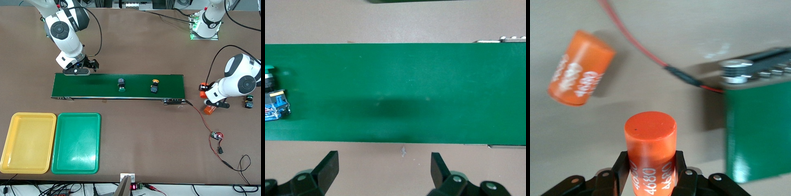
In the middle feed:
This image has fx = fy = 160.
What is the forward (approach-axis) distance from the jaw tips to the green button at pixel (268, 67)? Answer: Estimated 7.8 centimetres.
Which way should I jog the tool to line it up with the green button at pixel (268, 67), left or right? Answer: Left!
